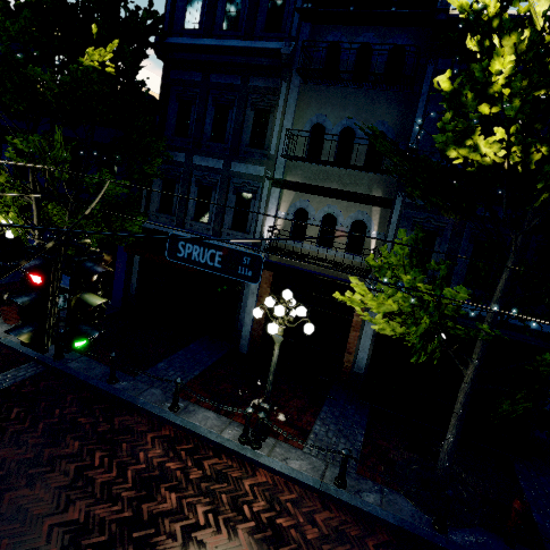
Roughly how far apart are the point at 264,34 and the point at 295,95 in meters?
2.37

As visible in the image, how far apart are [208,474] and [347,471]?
122 inches

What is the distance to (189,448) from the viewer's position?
8.55m

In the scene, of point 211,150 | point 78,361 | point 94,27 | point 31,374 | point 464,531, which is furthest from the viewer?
point 211,150

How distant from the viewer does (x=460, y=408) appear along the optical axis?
8002 mm

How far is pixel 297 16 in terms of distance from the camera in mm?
10872

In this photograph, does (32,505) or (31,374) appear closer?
(32,505)

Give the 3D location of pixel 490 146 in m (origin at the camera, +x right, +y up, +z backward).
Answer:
(3.47, 2.08, -5.67)

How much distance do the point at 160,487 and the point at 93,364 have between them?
471 cm

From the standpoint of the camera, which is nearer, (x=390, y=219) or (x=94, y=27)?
(x=94, y=27)

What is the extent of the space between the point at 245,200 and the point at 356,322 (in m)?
5.64

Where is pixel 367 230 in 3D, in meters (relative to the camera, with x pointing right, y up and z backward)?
(2.96, 1.46, -11.46)

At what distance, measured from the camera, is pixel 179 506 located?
714cm

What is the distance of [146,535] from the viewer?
256 inches

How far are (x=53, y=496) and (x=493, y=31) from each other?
1149 centimetres

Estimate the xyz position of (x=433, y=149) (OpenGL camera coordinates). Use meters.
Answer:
(4.58, 3.67, -10.18)

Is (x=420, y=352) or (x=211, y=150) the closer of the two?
(x=420, y=352)

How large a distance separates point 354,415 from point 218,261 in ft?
23.8

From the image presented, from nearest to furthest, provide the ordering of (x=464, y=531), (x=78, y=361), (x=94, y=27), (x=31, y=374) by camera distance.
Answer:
(x=464, y=531) → (x=94, y=27) → (x=31, y=374) → (x=78, y=361)

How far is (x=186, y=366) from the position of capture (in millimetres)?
11563

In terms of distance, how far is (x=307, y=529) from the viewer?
7.20m

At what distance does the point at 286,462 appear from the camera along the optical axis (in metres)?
8.52

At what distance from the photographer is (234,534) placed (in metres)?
6.82
